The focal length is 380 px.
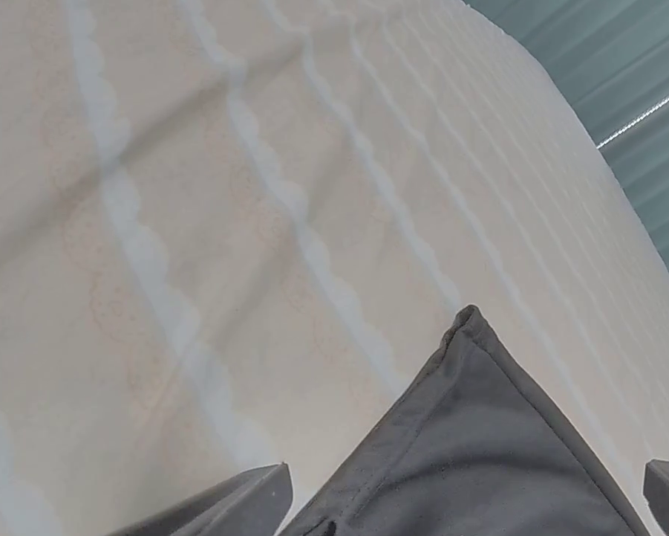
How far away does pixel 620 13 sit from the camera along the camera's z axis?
1.05 m

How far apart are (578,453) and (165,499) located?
0.26 m

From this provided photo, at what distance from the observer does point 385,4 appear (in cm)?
42.2

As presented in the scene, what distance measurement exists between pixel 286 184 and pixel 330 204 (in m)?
0.03

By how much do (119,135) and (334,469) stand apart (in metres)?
0.17

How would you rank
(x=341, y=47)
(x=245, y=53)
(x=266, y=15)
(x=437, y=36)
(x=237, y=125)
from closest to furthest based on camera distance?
(x=237, y=125) < (x=245, y=53) < (x=266, y=15) < (x=341, y=47) < (x=437, y=36)

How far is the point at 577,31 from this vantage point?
119.6cm

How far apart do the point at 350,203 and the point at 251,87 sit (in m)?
0.09

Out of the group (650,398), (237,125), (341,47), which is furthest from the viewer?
(650,398)

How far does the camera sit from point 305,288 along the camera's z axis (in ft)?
0.61

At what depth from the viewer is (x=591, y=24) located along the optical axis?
3.760 feet

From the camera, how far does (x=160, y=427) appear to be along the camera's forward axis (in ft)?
0.41

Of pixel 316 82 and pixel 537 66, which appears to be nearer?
pixel 316 82

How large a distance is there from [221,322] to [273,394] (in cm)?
3.4

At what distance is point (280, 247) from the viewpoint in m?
0.19

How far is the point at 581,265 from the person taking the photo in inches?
15.81

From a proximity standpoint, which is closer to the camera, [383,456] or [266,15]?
[383,456]

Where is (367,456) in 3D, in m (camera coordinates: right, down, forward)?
(0.011, 0.080, 0.156)

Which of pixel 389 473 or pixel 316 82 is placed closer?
pixel 389 473

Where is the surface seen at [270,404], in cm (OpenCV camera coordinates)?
(-2.6, 5.2, 15.0)

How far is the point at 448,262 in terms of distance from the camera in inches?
9.98

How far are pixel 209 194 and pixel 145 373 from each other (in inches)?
3.26

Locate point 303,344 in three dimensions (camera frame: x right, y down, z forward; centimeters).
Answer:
(-1.4, 3.3, 17.0)
